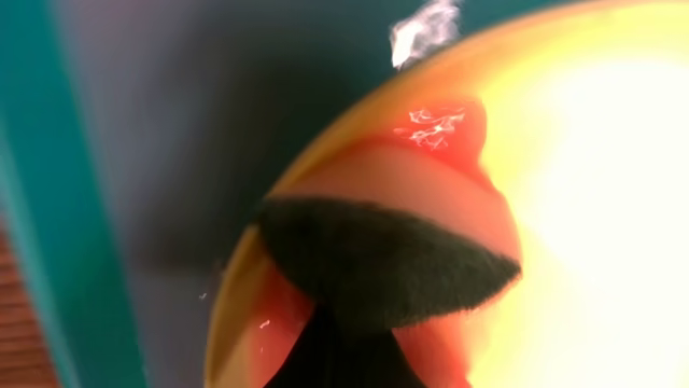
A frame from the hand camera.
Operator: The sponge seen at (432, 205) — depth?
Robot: Looks like 0.082 m.
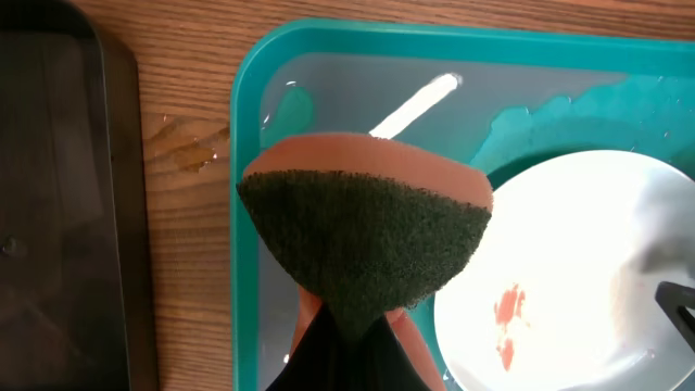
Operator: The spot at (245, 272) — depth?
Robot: Looks like 0.223 m.
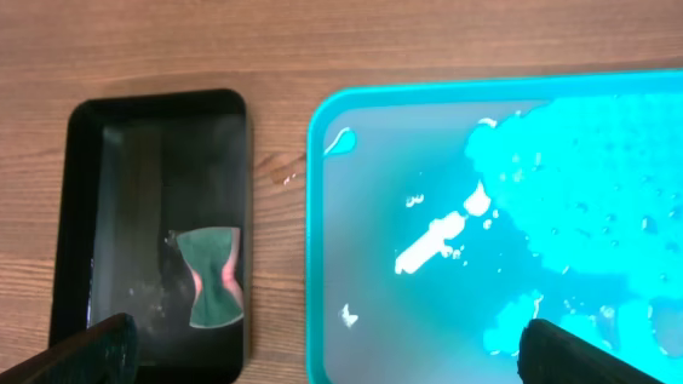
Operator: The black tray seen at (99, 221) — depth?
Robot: Looks like 0.402 m.
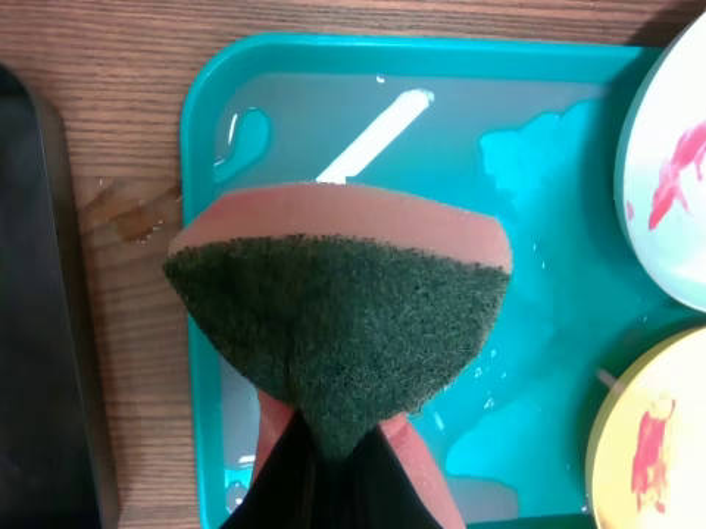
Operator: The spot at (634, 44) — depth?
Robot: Looks like 0.271 m.
